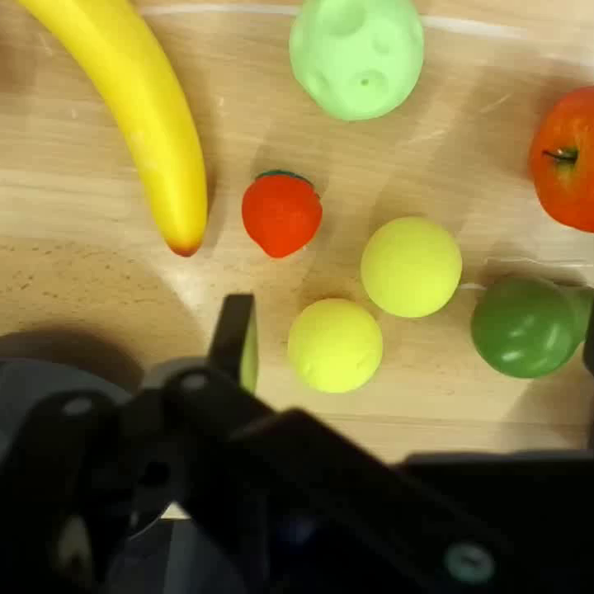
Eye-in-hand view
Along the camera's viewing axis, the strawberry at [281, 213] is 32 cm out.
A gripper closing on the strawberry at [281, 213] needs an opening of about 4 cm.
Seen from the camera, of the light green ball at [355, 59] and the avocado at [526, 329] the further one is the avocado.
